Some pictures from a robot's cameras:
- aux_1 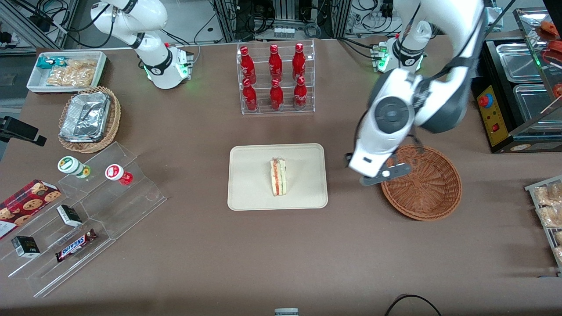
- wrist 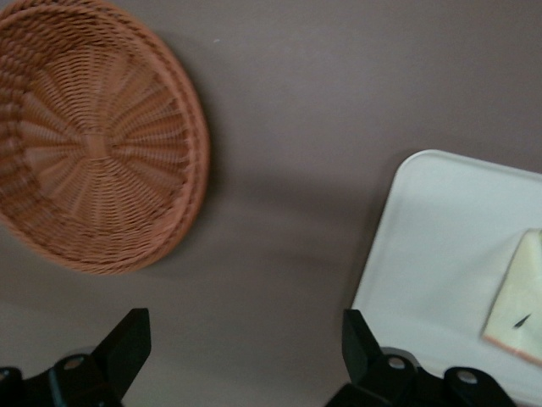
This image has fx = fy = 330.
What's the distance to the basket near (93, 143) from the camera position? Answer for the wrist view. approximately 39.4 cm
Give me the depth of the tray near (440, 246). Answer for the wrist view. approximately 37.4 cm
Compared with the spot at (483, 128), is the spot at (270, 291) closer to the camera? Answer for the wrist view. no
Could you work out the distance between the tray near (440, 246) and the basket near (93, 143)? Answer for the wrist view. approximately 42.6 cm
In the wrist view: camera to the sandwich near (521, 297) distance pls approximately 37.1 cm
